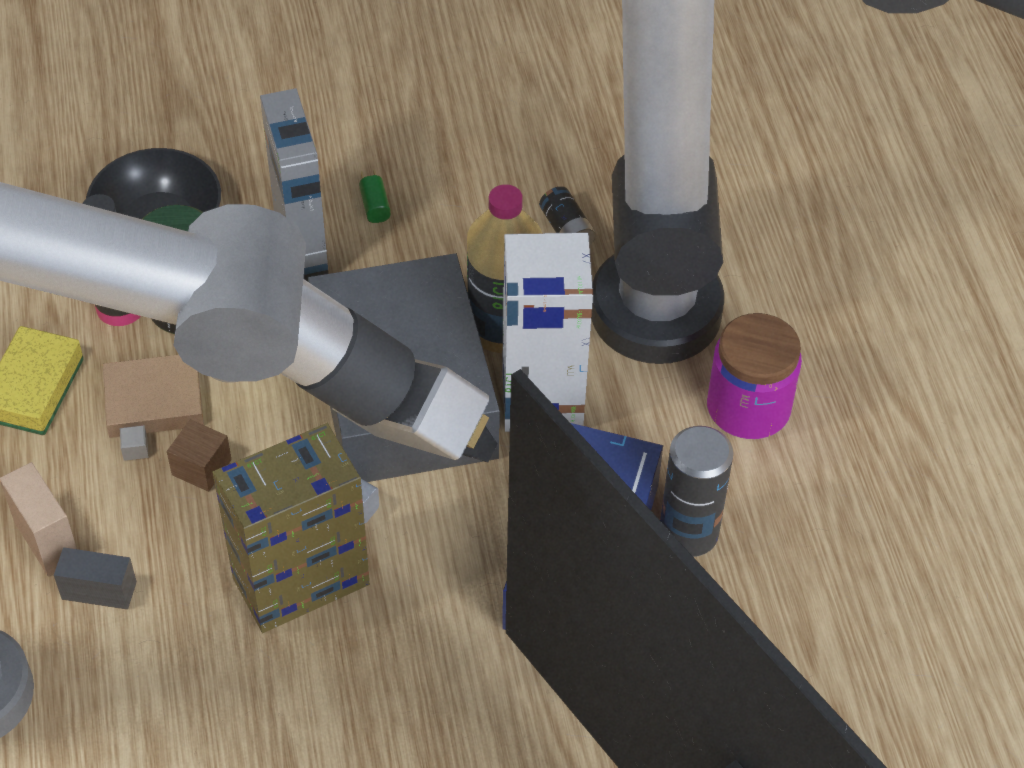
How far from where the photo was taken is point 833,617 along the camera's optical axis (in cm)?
175.0

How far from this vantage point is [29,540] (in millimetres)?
1757

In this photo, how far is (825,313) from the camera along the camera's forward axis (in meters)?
1.947

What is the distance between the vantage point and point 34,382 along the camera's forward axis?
1849 millimetres

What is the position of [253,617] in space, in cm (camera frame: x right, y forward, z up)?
(-22.2, 174.2, -20.1)

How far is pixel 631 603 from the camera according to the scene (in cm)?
138.6

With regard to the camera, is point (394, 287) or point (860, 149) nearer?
point (394, 287)

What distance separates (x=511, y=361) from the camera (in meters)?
1.774

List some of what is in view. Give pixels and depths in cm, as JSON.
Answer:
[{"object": "box", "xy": [295, 173], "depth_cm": 182.9}, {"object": "battery", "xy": [565, 213], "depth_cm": 197.5}]

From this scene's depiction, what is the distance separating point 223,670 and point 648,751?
40.4 centimetres

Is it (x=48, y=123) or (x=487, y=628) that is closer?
(x=487, y=628)

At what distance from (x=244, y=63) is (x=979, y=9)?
0.795 meters

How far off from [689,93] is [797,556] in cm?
42.4

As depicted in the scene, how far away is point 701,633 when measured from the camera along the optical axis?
4.298ft

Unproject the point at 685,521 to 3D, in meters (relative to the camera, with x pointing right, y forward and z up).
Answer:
(0.149, 1.734, -0.118)

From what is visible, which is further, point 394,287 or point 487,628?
point 394,287

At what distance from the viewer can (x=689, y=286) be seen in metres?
1.828

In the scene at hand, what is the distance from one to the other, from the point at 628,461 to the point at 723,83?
0.543 metres
